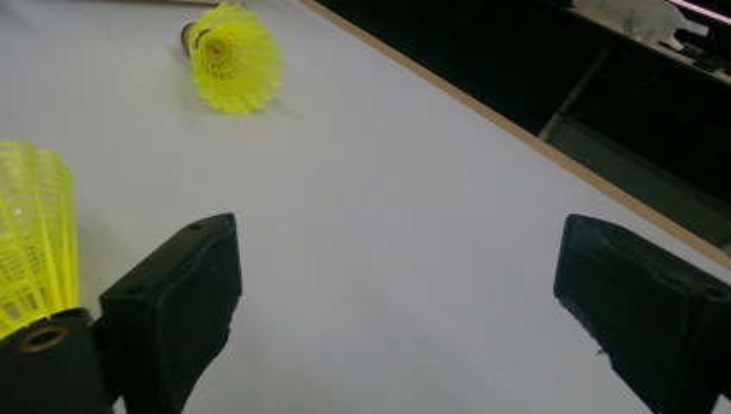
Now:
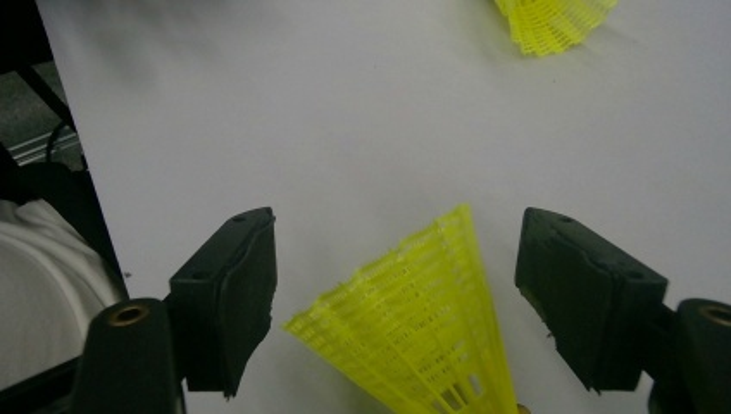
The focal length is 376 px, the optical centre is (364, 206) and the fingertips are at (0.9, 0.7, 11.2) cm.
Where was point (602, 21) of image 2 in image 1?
[274, 96]
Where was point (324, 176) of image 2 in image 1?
out of view
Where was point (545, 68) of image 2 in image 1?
[233, 123]
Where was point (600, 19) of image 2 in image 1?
[272, 94]
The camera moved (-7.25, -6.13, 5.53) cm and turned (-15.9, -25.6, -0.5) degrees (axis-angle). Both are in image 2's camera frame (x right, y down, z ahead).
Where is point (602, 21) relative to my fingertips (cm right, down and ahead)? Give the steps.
Match in image 1: (274, 96)
Lens distortion: small
With the camera's turn undone = (274, 96) rotated by (15.9, 25.6, 0.5) degrees = (447, -31)
Shift in x = 447 − 602 = -155 px
Pixels from centre = 447 − 364 = 83 px
Depth = (focal length × move right − pixels from centre × move ahead) / shift = (376 × (-7.25) − 83 × 5.53) / (-155) = (-2726 − 458.99) / (-155) = -3184.99 / (-155) = 20.5 cm
Right of the camera ≈ 13.1 cm
Down from the camera ≈ -10.2 cm
From the fingertips = (right, down, depth) − fingertips = (13.1, -10.2, 20.5) − (0.9, 0.7, 11.2) = (12.2, -10.9, 9.3) cm
Between the fingers? no
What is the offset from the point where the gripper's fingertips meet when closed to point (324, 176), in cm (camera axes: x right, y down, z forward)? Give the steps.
Match in image 1: out of view, so can't triangulate
Estimated depth ≈ 16.7 cm
Right of the camera = (x − centre x) × depth / focal length = (324 − 364) × 16.7 / 376 = -1.8 cm
Down from the camera = (y − centre y) × depth / focal length = (176 − 206) × 16.7 / 376 = -1.3 cm
From the fingertips = (right, down, depth) − fingertips = (-1.8, -1.3, 16.7) − (0.9, 0.7, 11.2) = (-2.7, -2.0, 5.5) cm
Between the fingers? no
